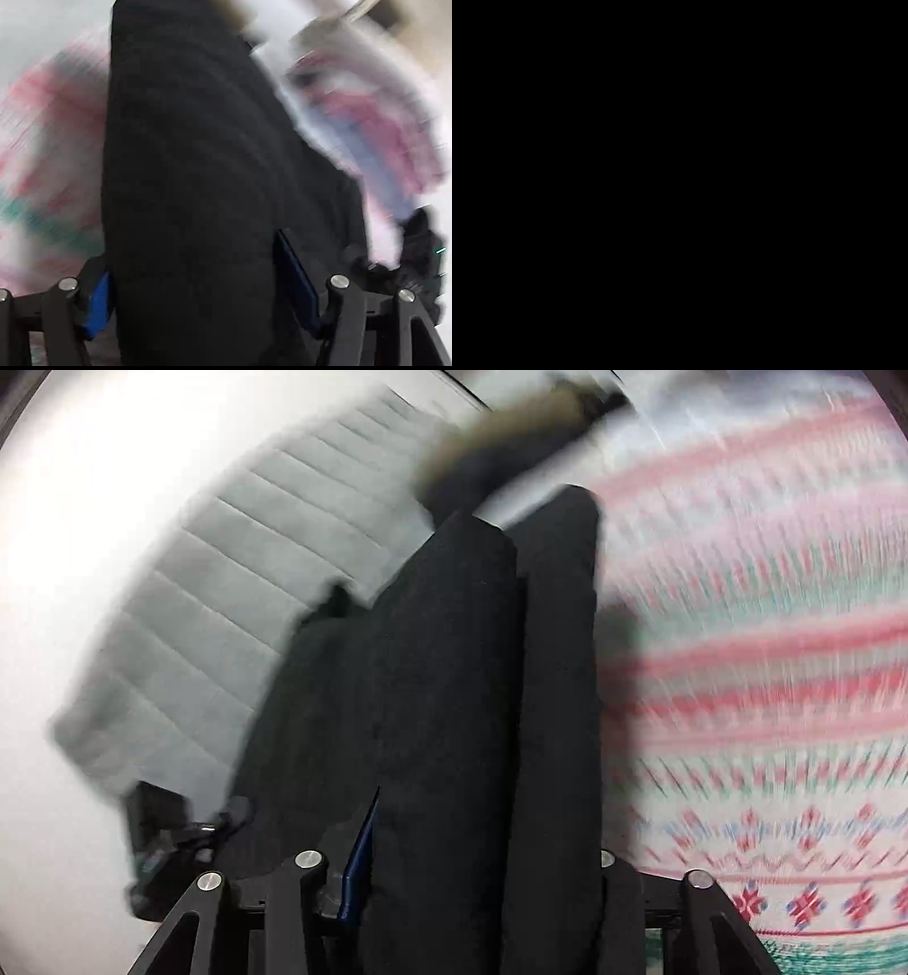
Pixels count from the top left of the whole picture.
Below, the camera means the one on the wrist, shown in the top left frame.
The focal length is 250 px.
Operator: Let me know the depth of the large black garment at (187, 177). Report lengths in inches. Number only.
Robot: 3.7
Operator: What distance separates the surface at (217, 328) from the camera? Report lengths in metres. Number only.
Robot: 0.075
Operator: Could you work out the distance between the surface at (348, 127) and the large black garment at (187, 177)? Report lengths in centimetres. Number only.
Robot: 80.3
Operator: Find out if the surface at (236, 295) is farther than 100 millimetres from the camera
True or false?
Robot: false
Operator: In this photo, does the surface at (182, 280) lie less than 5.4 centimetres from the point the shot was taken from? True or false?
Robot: false
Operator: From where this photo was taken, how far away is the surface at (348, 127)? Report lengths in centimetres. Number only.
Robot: 75.4
